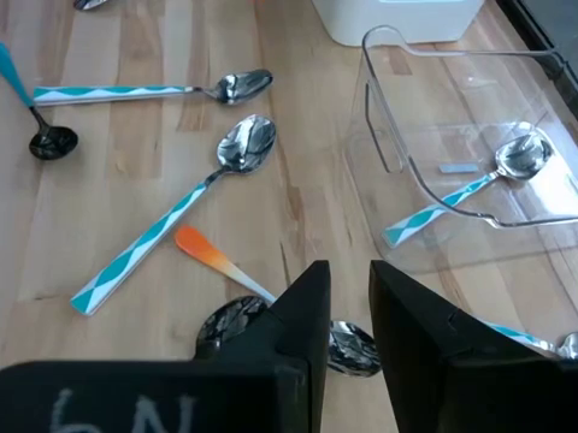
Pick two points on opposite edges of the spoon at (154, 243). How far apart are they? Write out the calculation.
Actual size ≈ 19.5 cm
Opposite edges: (88, 314), (270, 121)
Size in the image = sqrt((270 - 88)^2 + (314 - 121)^2) = 265 px
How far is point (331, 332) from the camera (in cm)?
25.4
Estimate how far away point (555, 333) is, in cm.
30.2
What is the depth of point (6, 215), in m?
0.275
